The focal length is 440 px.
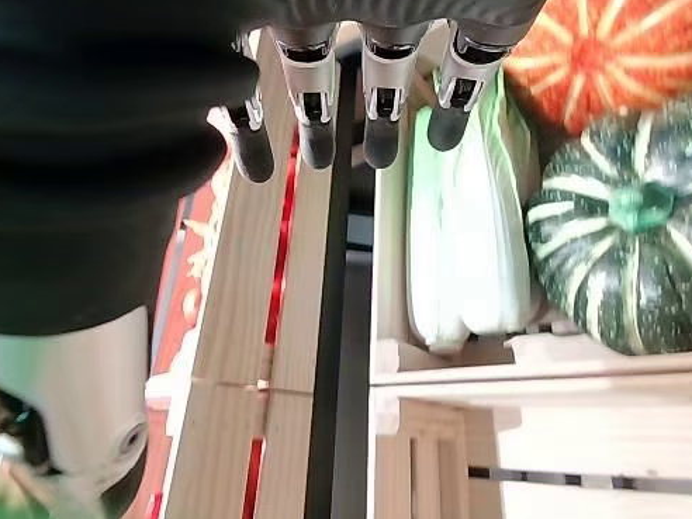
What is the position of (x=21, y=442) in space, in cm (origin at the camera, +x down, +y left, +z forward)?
(3.7, 6.5, 8.9)

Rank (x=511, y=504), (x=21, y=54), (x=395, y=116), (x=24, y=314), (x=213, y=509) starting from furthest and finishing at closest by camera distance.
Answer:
(x=511, y=504)
(x=213, y=509)
(x=395, y=116)
(x=24, y=314)
(x=21, y=54)

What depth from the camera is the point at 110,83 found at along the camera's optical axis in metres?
0.053

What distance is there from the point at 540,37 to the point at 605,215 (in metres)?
0.181

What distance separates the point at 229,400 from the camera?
366 mm

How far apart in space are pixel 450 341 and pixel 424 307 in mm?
42

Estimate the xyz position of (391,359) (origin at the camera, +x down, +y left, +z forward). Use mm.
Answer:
(95, -43, 418)

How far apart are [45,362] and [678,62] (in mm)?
458

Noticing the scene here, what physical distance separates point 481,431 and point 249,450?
257 mm

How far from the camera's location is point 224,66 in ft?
0.211

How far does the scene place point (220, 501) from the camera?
338mm

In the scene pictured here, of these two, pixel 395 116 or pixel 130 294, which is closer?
pixel 130 294

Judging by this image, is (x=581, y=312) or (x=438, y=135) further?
(x=581, y=312)

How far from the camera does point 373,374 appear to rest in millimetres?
415

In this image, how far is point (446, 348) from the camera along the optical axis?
0.434 m

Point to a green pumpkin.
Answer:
(670, 234)

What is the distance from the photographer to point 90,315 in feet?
0.241

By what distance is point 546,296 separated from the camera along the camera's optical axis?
404mm
